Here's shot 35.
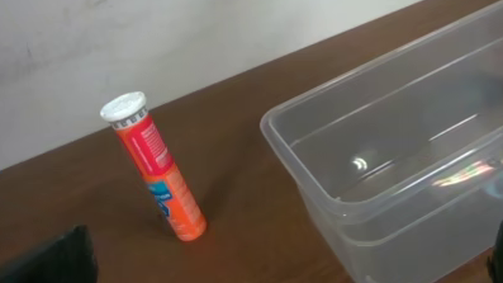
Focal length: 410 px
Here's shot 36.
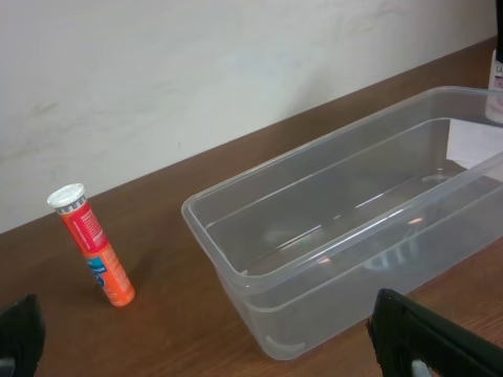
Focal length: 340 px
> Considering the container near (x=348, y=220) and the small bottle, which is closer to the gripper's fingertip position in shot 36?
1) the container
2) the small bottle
2) the small bottle
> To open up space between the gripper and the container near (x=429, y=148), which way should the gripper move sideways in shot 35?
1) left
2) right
1) left
